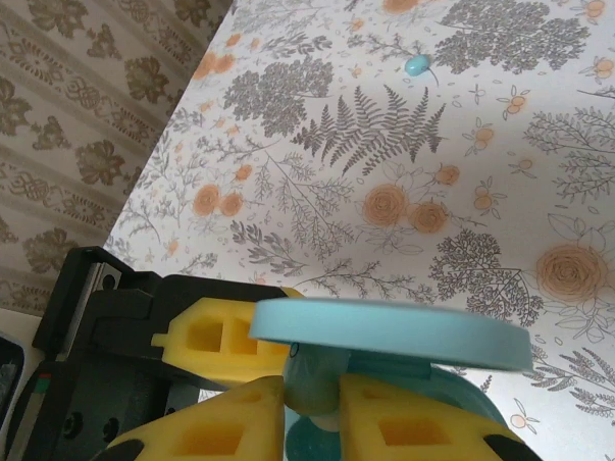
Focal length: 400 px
From the fingertips, the nearer of the wireless bluetooth earbuds located at (322, 372) and the lid located at (386, 331) is the wireless bluetooth earbuds.
